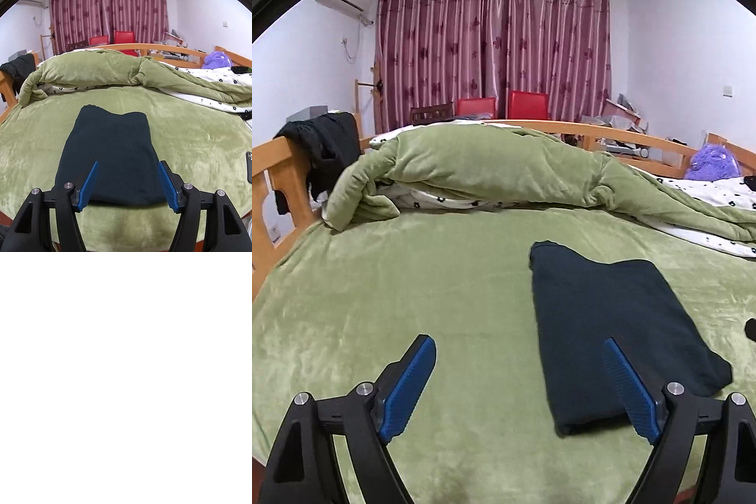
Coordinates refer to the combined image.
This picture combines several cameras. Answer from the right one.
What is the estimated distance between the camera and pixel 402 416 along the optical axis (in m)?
0.072

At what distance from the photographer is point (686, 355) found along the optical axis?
0.268 m

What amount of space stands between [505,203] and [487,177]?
0.379ft

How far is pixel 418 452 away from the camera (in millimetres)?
210

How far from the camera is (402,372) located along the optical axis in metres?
0.084

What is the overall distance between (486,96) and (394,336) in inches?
91.28

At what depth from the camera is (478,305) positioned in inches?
17.01

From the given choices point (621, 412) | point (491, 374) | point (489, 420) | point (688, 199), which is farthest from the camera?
point (688, 199)

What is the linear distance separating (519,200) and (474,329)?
0.474 metres

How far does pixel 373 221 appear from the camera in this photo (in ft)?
2.519

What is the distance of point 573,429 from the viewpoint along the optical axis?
0.237 meters

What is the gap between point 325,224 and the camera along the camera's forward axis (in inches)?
30.15

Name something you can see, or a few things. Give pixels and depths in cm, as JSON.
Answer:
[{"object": "rolled green quilt", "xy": [483, 170], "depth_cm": 69.4}, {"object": "green bed sheet", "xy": [383, 298], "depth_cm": 44.6}, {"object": "dark navy garment", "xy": [608, 326], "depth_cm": 34.9}]

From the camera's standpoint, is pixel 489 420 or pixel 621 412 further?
pixel 489 420

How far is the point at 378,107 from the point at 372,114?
113 millimetres

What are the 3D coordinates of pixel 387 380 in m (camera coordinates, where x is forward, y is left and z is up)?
(0.078, 0.046, -0.048)

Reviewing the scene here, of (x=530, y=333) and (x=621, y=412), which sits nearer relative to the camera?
(x=621, y=412)

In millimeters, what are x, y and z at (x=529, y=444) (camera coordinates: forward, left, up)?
(223, -26, -225)
